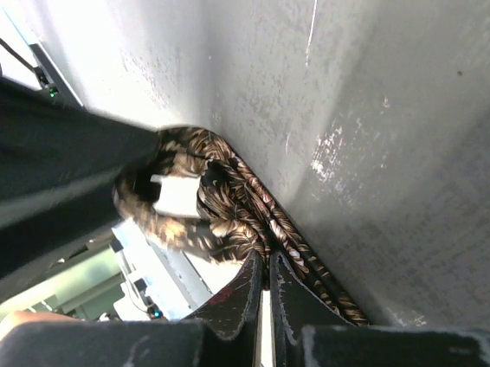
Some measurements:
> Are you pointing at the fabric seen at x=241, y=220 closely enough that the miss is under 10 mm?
Nope.
